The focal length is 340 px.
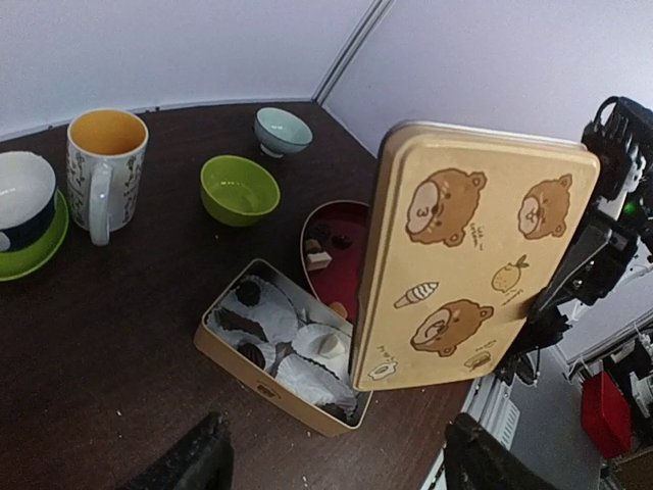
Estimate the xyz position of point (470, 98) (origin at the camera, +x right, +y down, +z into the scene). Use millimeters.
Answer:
(314, -362, 698)

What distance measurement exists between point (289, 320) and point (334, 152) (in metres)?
0.453

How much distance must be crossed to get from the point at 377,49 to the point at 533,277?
0.809 metres

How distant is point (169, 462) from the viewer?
62mm

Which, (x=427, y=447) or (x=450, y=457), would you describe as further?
(x=427, y=447)

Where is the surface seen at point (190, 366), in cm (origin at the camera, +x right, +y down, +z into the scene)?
(-14.6, 11.3, 31.4)

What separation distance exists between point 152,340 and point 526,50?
2.787 ft

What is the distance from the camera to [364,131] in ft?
2.907

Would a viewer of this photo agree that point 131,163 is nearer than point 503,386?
Yes

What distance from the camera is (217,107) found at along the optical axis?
616 millimetres

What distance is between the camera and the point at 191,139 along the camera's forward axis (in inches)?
20.47

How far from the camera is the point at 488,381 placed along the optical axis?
53.7 cm

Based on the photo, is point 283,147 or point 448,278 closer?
point 448,278

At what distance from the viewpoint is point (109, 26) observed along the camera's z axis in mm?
343

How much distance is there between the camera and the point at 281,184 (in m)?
0.569

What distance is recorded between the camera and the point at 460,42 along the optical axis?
656 mm

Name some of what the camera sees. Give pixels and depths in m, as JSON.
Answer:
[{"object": "bear-printed lid", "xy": [474, 256], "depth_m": 0.166}, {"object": "tin box", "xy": [227, 357], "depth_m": 0.314}]

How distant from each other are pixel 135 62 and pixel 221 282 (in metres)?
0.390
